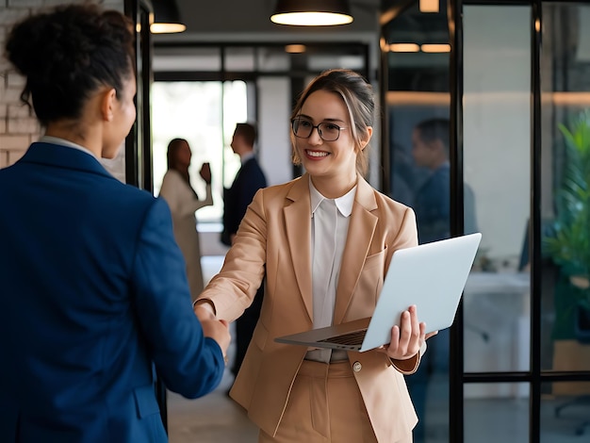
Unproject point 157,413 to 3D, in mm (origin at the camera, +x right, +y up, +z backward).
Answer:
(-262, -367, -1676)

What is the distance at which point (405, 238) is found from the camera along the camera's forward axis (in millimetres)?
2357

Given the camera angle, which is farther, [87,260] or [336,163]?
[336,163]

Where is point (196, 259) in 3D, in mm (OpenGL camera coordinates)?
(-636, -247, -5664)

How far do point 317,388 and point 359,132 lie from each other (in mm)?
698

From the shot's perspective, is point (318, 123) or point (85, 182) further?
point (318, 123)

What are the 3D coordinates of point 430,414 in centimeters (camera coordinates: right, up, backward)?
(69, -98, -447)

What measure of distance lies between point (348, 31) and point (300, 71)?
52 centimetres

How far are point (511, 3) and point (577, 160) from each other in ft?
2.55

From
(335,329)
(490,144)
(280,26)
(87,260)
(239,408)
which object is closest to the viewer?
(87,260)

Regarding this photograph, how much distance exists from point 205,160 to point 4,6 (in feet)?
9.48

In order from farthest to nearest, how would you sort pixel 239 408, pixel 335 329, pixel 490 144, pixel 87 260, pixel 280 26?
pixel 280 26 → pixel 239 408 → pixel 490 144 → pixel 335 329 → pixel 87 260

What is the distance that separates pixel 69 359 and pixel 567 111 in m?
3.09

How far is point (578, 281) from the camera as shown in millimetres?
4090

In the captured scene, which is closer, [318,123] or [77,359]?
[77,359]

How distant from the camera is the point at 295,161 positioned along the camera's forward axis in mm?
2535

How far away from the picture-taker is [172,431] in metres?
5.40

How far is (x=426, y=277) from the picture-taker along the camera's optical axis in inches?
80.9

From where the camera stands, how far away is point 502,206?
4.03 metres

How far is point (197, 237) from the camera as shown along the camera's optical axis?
5621mm

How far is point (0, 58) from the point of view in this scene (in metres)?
3.75

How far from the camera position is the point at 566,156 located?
402 centimetres

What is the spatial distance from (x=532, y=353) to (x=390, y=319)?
7.28 ft
